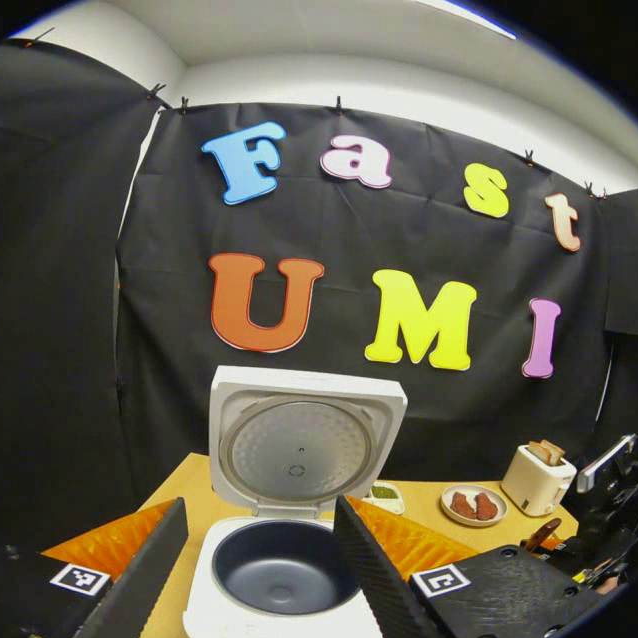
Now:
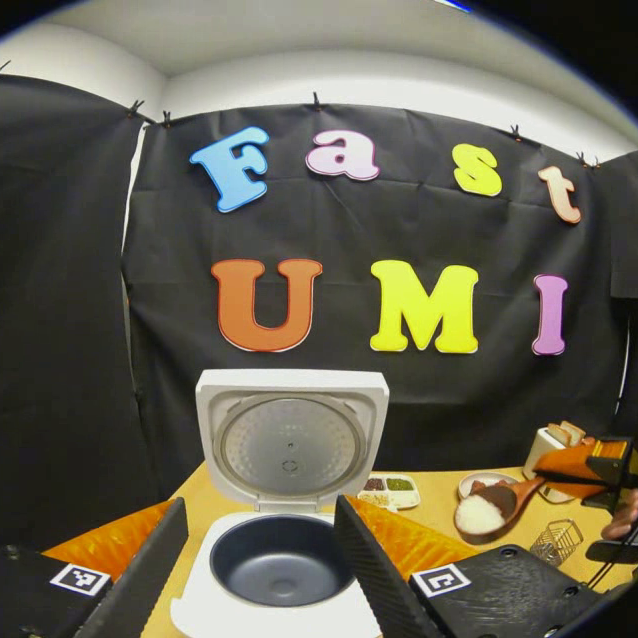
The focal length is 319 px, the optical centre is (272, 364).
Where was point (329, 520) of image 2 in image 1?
[329, 524]
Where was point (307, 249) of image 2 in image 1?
[310, 250]
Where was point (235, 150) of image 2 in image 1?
[249, 143]
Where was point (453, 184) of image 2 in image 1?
[461, 202]
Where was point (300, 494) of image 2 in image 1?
[301, 500]
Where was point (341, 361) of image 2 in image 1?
[339, 367]
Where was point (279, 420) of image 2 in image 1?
[294, 423]
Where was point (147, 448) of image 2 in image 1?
[124, 442]
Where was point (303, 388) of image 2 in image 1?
[326, 392]
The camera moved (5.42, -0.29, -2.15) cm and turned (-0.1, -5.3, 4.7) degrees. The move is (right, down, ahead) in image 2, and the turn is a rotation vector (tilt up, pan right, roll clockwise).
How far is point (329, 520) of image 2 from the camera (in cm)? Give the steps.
Same point in image 1: (329, 524)
Lens distortion: too large to triangulate
Depth ~ 39.9 cm
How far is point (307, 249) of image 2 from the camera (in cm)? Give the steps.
Same point in image 1: (310, 250)
Lens distortion: too large to triangulate
Depth ~ 82.0 cm
